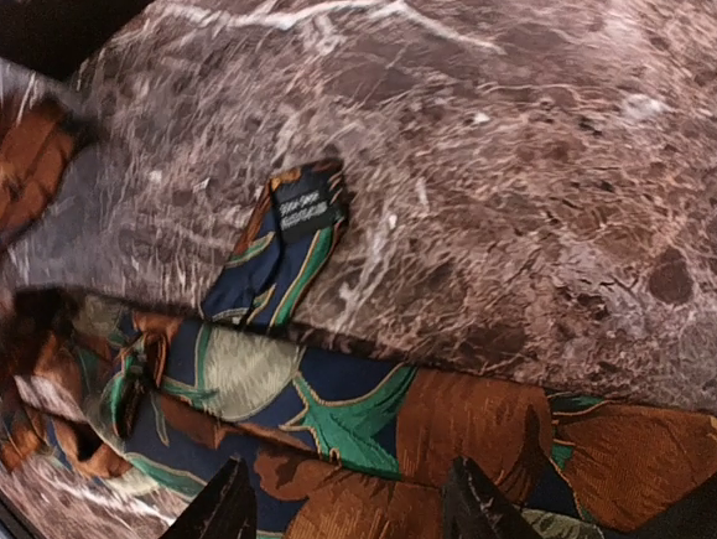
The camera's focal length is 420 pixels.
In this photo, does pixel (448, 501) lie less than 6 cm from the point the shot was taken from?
No.
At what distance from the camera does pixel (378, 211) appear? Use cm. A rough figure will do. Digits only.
14
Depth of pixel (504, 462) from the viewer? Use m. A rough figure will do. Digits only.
0.11
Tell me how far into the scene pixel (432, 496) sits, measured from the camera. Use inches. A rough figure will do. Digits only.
4
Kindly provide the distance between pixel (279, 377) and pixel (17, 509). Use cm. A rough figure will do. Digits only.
30
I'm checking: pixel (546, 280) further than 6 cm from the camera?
Yes.
